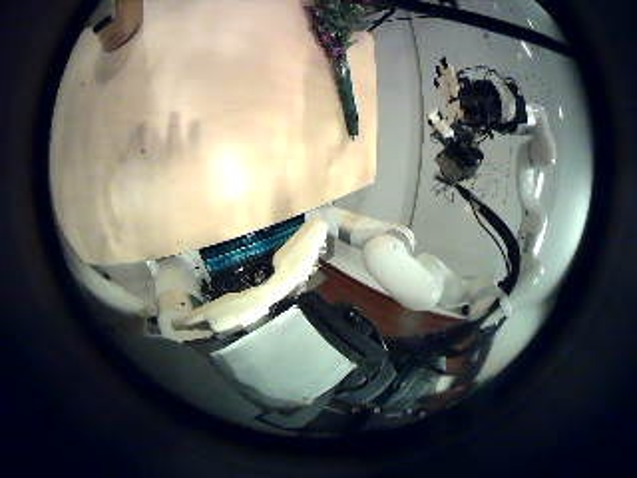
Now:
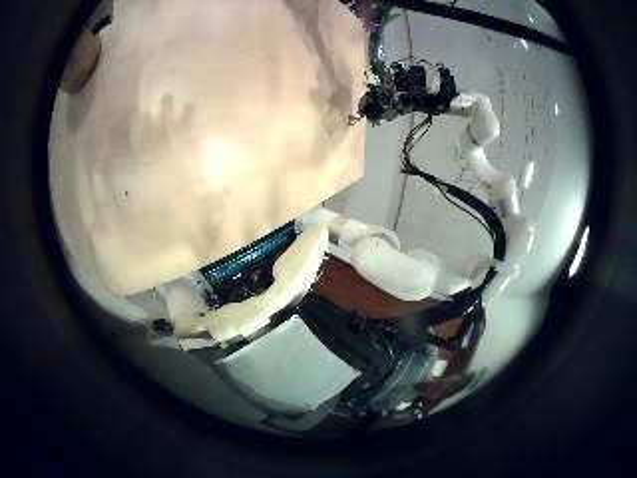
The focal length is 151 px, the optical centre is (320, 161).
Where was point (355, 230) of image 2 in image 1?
[368, 227]
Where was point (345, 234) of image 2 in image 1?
[357, 231]
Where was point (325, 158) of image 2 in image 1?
[338, 158]
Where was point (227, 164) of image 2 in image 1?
[245, 146]
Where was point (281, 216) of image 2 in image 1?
[291, 209]
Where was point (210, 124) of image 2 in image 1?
[233, 106]
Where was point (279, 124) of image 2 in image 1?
[297, 117]
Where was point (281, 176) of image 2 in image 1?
[295, 167]
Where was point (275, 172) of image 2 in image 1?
[289, 162]
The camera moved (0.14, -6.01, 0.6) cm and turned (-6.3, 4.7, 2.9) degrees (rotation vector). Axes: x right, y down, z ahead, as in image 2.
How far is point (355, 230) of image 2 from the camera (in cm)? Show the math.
Same point in image 1: (368, 227)
Lens distortion: too large to triangulate
Depth by eye: about 44.2 cm
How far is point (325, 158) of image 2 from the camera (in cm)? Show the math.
Same point in image 1: (338, 158)
Lens distortion: small
Without the rotation = (338, 158) rotated by (6.3, -4.7, -2.9) degrees = (325, 141)
Parallax in y = 141 - 158 = -17 px
Pixels from centre = 141 - 161 = -20 px
Depth = (focal length * move down - pixels from centre * move ahead) / parallax = (151 * (-6.01) - (-20) * 0.6) / (-17) = (-907.51 - (-12)) / (-17) = -895.51 / (-17) = 52.7 cm
